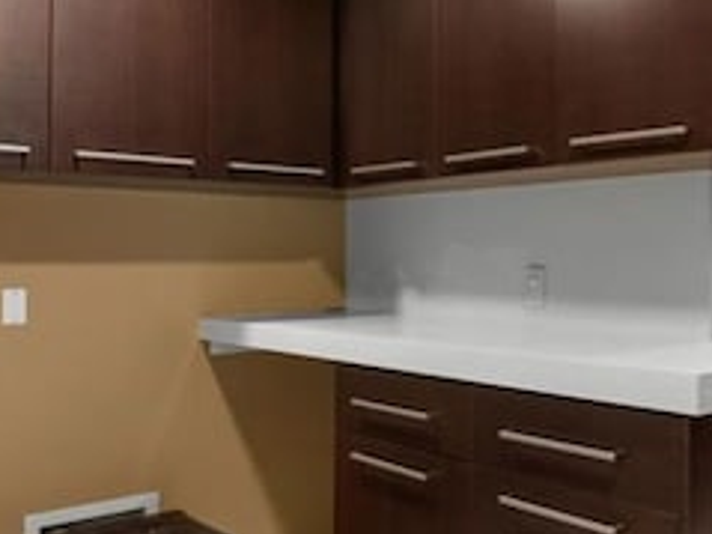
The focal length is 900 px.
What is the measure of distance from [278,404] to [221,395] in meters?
0.24

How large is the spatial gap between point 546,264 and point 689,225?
0.54 metres

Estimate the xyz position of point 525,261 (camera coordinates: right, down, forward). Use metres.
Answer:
(0.55, -0.02, 2.78)

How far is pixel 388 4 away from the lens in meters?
2.92

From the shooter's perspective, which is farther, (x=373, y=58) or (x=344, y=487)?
(x=373, y=58)

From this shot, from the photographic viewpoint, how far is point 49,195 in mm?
3014

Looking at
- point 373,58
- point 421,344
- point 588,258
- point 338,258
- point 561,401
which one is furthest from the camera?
point 338,258

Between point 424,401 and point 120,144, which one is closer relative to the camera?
point 424,401

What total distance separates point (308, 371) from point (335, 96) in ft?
3.54

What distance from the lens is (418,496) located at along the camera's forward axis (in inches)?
88.0

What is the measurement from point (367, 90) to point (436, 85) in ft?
1.25

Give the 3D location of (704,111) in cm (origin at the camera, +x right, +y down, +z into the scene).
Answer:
(79, -35, 191)

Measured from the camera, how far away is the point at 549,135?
230cm

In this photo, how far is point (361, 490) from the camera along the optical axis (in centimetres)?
245

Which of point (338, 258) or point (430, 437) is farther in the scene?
point (338, 258)

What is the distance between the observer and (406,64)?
2848 mm

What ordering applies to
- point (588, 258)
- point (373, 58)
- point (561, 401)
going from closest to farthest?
point (561, 401)
point (588, 258)
point (373, 58)

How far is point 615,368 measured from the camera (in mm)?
1647

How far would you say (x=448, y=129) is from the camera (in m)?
2.66

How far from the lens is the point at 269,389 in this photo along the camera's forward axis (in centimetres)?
348

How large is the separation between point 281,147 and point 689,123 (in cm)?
151

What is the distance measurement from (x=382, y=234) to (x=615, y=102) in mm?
1477

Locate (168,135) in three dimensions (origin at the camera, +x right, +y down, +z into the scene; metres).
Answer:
(-0.55, -0.40, 2.84)
